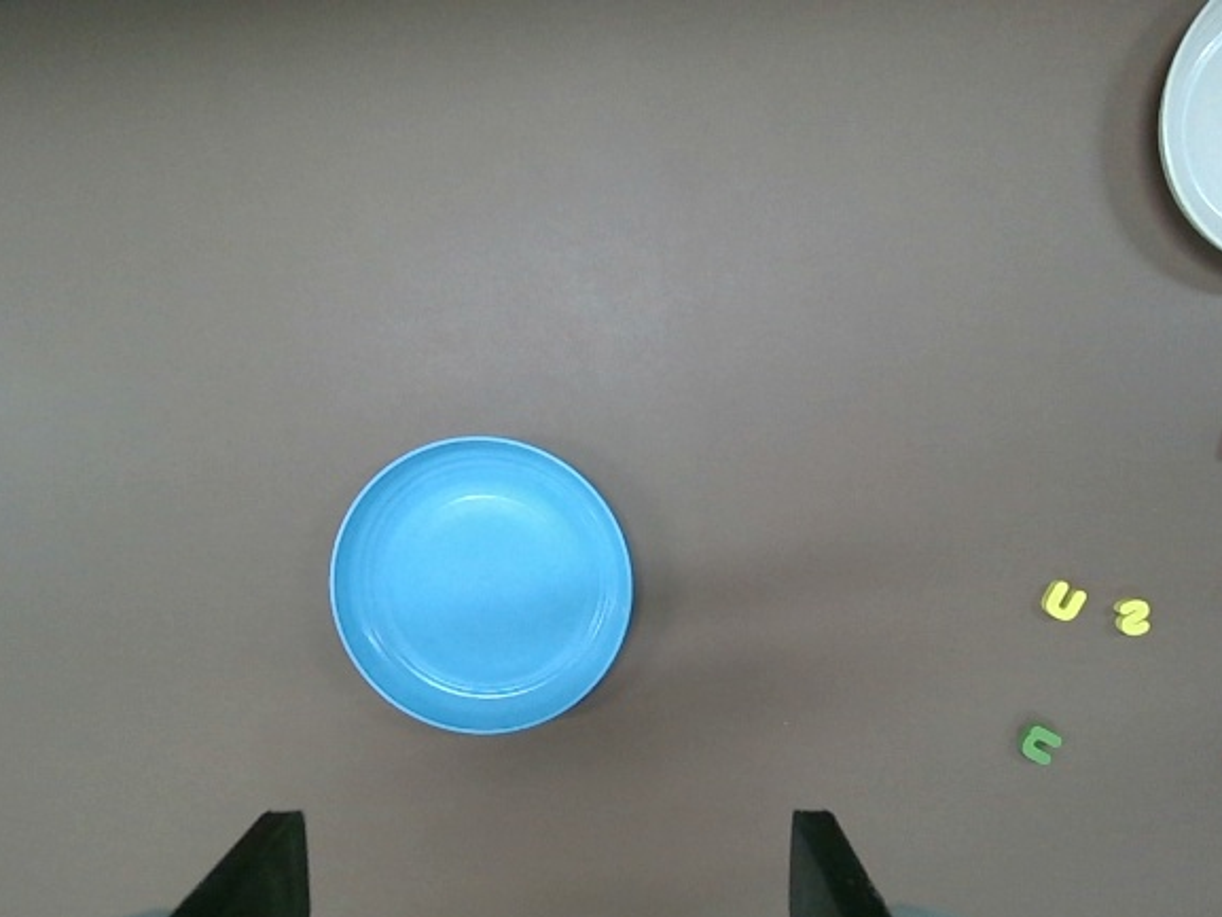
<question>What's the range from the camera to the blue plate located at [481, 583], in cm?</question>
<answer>Looking through the camera, the blue plate located at [481, 583] is about 55.4 centimeters away.</answer>
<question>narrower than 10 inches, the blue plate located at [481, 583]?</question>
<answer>Yes.</answer>
